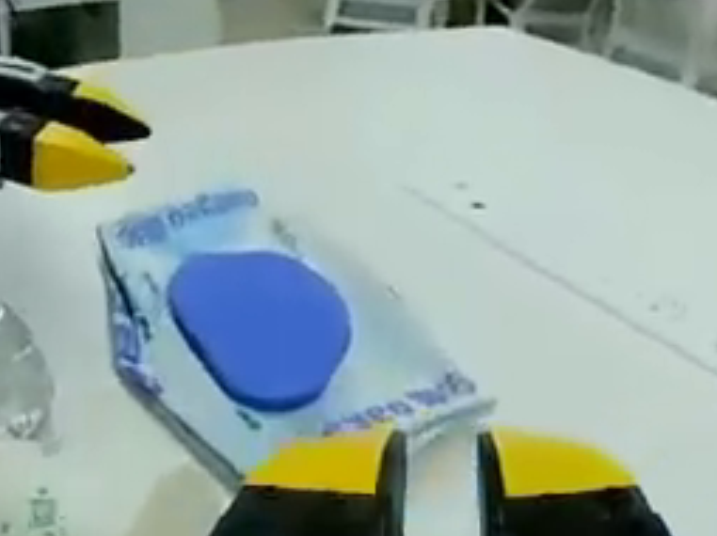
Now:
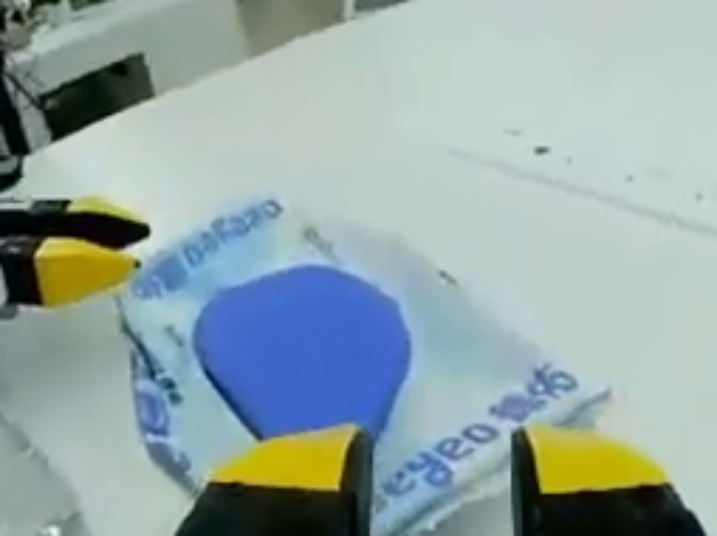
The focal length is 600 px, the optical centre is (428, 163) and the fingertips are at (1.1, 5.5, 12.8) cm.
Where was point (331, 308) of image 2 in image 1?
[290, 293]
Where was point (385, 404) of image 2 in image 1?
[325, 377]
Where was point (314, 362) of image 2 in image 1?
[271, 334]
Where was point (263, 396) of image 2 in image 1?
[226, 352]
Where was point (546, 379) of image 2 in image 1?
[453, 382]
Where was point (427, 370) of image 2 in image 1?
[361, 358]
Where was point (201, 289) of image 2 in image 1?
[179, 249]
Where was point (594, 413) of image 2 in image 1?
[485, 414]
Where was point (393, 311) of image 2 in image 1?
[341, 307]
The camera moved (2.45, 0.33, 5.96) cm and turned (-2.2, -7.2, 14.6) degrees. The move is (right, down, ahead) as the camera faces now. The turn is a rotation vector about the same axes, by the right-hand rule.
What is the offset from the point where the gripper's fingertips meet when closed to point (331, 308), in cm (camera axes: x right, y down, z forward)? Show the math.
Match in image 1: (290, 293)
Lens distortion: small
Without the rotation = (290, 293) rotated by (2.2, 7.2, -14.6) degrees = (401, 288)
Disparity in x = 401 - 331 = 70 px
Pixels from centre = 401 - 428 = -27 px
Depth = (focal length * move right - pixels from centre * move ahead) / disparity = (600 * 2.45 - (-27) * 5.96) / 70 = (1470 - (-160.92)) / 70 = 1630.92 / 70 = 23.3 cm
Right of the camera ≈ -3.9 cm
Down from the camera ≈ 5.8 cm
From the fingertips = (right, down, depth) - fingertips = (-3.9, 5.8, 23.3) - (1.1, 5.5, 12.8) = (-5.0, 0.3, 10.5) cm
If I closed now, would that point be between the fingertips? no
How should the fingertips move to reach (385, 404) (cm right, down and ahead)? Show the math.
Match in image 1: (325, 377)
Lens distortion: large, but it mostly cancels out here
Without the rotation = (325, 377) rotated by (2.2, 7.2, -14.6) degrees = (454, 359)
Disparity in x = 454 - 385 = 69 px
Pixels from centre = 454 - 428 = 26 px
Depth = (focal length * move right - pixels from centre * move ahead) / disparity = (600 * 2.45 - 26 * 5.96) / 69 = (1470 - 154.96) / 69 = 1315.04 / 69 = 19.1 cm
Right of the camera ≈ -1.5 cm
Down from the camera ≈ 8.2 cm
From the fingertips = (right, down, depth) - fingertips = (-1.5, 8.2, 19.1) - (1.1, 5.5, 12.8) = (-2.6, 2.7, 6.3) cm
If I closed now, would that point be between the fingertips? no
